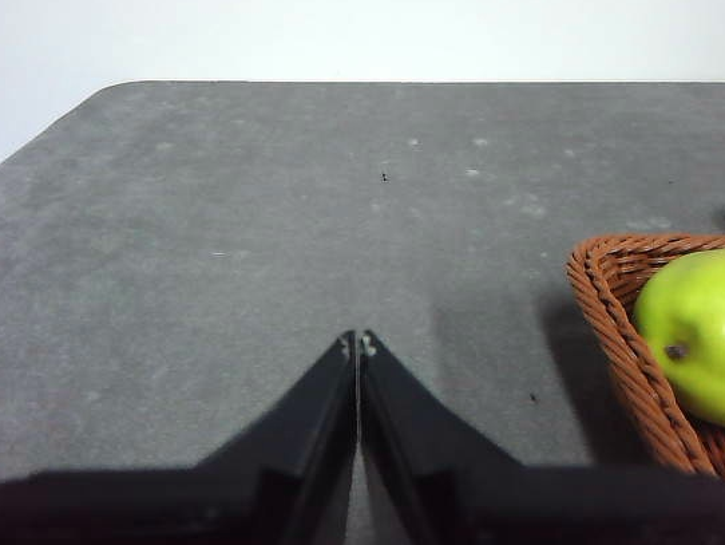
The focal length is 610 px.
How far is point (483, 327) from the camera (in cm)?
34.4
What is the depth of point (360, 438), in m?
0.12
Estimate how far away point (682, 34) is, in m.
0.73
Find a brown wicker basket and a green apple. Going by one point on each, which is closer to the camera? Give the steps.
Brown wicker basket: at (610, 267), depth: about 29.3 cm
Green apple: at (705, 311), depth: about 23.4 cm
Depths: 23.4 < 29.3
Answer: green apple
